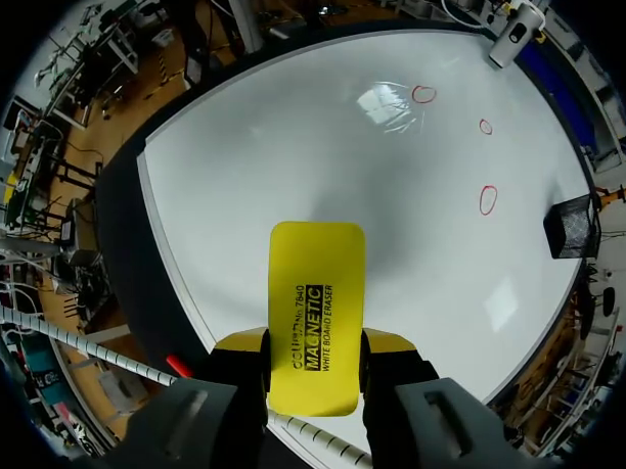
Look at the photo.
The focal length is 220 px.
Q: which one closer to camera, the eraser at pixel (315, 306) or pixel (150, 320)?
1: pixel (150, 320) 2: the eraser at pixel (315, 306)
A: 2
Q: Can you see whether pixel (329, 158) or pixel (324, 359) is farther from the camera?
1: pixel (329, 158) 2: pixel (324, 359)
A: 1
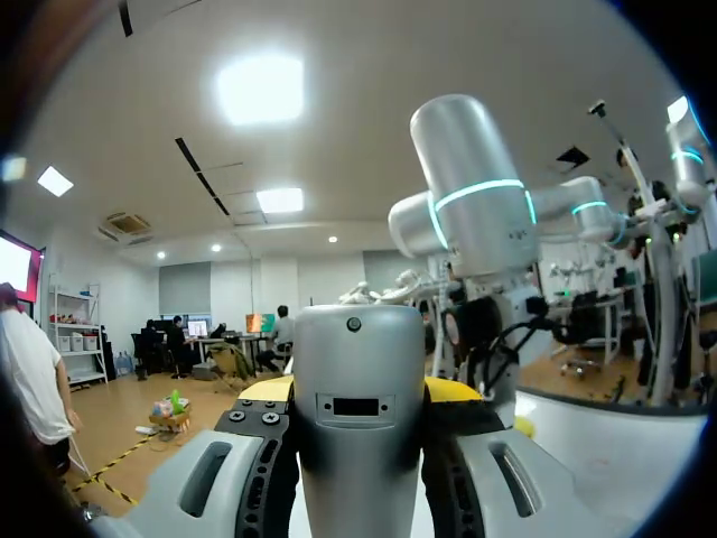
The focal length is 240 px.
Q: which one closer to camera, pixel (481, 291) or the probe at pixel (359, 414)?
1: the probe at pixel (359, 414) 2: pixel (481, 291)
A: 1
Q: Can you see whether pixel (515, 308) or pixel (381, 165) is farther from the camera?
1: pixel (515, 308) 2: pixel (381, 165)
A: 2
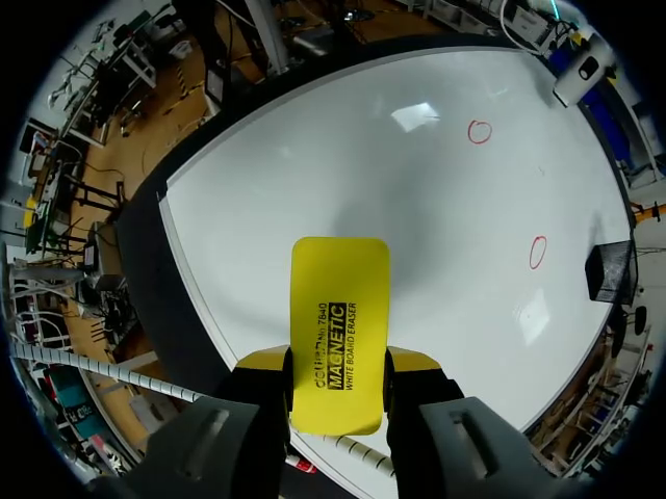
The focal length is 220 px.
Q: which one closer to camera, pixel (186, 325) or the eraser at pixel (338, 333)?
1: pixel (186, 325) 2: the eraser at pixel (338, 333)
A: 2
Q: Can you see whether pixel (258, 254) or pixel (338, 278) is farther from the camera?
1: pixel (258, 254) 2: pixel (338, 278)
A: 1
